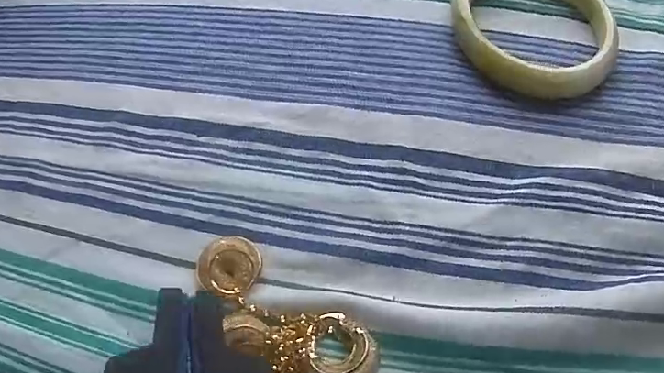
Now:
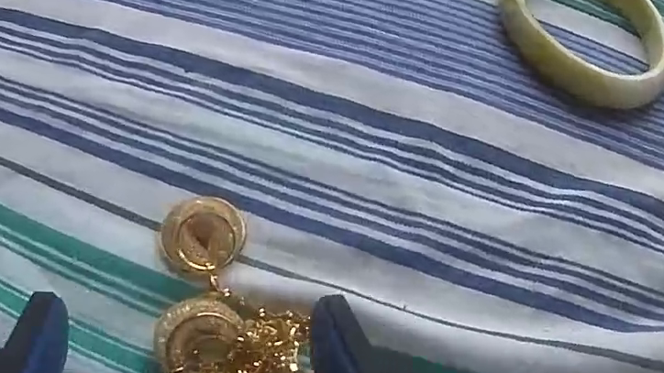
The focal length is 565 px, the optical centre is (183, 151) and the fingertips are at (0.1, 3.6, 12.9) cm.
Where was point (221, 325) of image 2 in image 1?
[252, 333]
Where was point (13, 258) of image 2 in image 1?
[87, 308]
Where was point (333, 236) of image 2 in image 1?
[331, 252]
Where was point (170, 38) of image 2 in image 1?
[182, 109]
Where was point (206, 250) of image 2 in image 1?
[233, 278]
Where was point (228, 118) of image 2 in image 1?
[238, 170]
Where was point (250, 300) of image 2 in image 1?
[272, 311]
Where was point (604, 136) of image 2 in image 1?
[558, 124]
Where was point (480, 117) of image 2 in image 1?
[444, 132]
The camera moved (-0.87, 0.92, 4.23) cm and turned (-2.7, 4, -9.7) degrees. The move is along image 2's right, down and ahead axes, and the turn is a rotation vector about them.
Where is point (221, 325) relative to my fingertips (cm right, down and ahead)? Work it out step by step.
In image 1: (252, 333)
Lens distortion: small
Without the rotation = (252, 333) rotated by (2.7, -4, 9.7) degrees = (183, 309)
Shift in x = 183 - 221 = -38 px
Pixels from centre = 183 - 183 = 0 px
Depth = (focal length * move right - pixels from centre * move ahead) / shift = (565 * (-0.87) - 0 * 4.23) / (-38) = (-491.55 - 0) / (-38) = -491.55 / (-38) = 12.9 cm
Right of the camera = (x - centre x) * depth / focal length = (221 - 183) * 12.9 / 565 = 0.9 cm
Down from the camera = (y - centre y) * depth / focal length = (325 - 151) * 12.9 / 565 = 4.0 cm
Offset = (right, down, depth) - fingertips = (0.9, 4.0, 12.9) - (0.1, 3.6, 12.9) = (0.8, 0.4, 0.0) cm
Would the fingertips close on that exact spot? yes
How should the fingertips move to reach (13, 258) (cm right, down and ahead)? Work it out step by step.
In image 1: (87, 308)
Lens distortion: too large to triangulate
Depth ≈ 15.2 cm
Right of the camera ≈ -4.8 cm
Down from the camera ≈ 3.0 cm
Offset = (right, down, depth) - fingertips = (-4.8, 3.0, 15.2) - (0.1, 3.6, 12.9) = (-4.9, -0.6, 2.3) cm
Would the fingertips close on that exact spot? no
